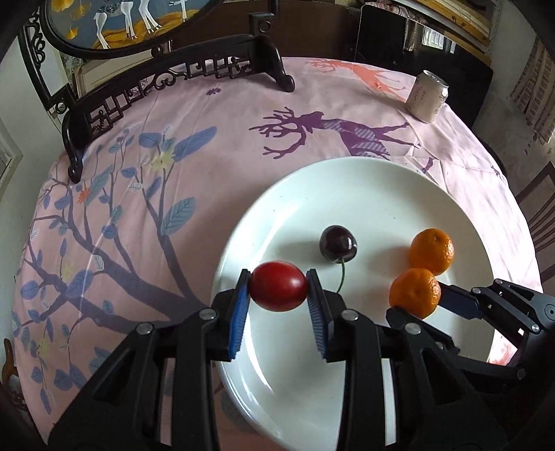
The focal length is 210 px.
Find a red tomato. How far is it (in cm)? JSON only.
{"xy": [278, 287], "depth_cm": 10.2}
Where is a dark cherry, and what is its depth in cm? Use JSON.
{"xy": [338, 243], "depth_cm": 14.0}
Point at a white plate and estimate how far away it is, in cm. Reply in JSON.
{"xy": [278, 381], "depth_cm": 11.2}
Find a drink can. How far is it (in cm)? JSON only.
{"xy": [428, 94], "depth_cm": 24.4}
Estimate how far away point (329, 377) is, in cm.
11.7
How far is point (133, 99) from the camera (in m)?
0.24
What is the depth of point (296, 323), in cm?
13.7
